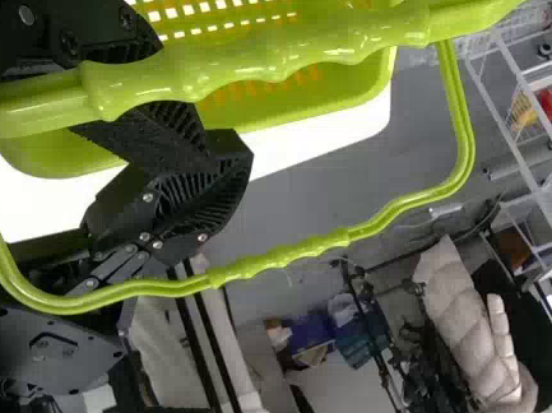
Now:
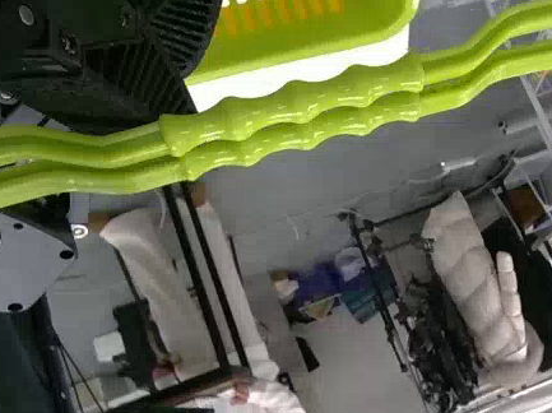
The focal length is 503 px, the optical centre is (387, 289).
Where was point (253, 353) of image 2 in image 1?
[246, 403]
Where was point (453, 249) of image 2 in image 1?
[444, 292]
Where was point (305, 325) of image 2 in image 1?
[298, 373]
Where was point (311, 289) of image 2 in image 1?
[305, 336]
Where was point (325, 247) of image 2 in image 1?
[318, 294]
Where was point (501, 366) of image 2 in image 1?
[496, 408]
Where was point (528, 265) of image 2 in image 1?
[519, 306]
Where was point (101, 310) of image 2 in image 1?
hidden
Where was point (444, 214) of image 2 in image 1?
[434, 258]
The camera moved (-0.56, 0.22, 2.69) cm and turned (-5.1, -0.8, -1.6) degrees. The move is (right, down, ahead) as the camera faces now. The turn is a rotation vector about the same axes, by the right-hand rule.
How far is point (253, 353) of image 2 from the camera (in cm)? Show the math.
Match in image 1: (246, 403)
Lens distortion: small
With the camera's turn undone = (246, 403) rotated by (5.1, 0.8, 1.6) degrees = (253, 353)
Disparity in x = 253 - 253 = 0 px, too small to triangulate
Estimated depth ~ 216.3 cm
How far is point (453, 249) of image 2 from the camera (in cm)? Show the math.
Match in image 1: (444, 292)
Lens distortion: small
With the camera's turn undone = (444, 292) rotated by (5.1, 0.8, 1.6) degrees = (452, 249)
Disparity in x = 452 - 453 = -1 px, too small to triangulate
Estimated depth ~ 330.2 cm
